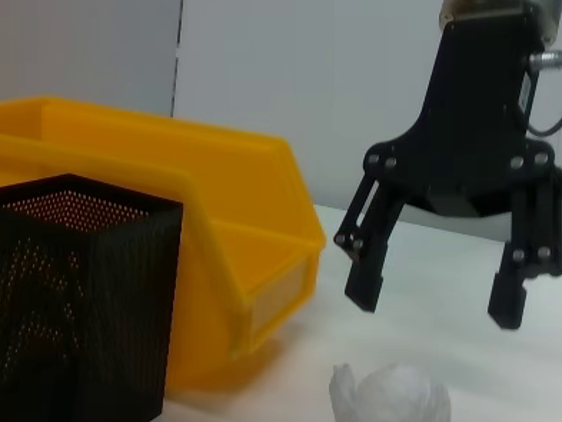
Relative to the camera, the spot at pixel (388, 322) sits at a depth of 60.1 cm.
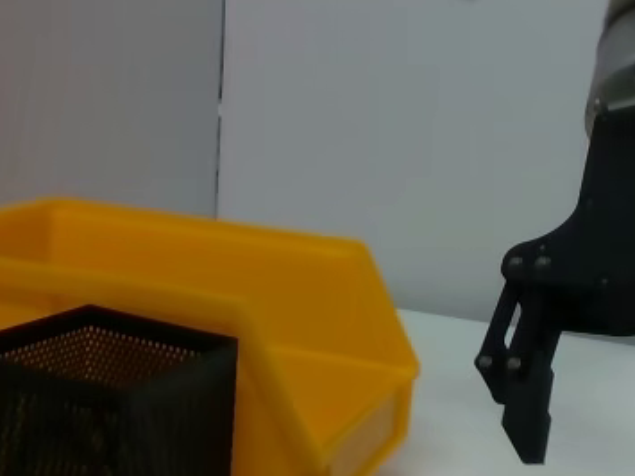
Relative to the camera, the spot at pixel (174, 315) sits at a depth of 42.2 cm.
